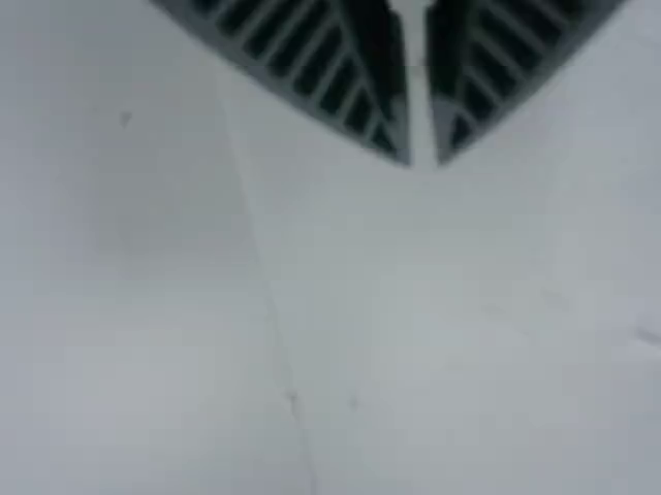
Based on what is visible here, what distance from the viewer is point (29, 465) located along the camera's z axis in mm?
154

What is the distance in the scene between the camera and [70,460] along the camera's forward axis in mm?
154

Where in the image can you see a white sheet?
[475,340]

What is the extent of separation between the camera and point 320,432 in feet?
0.488
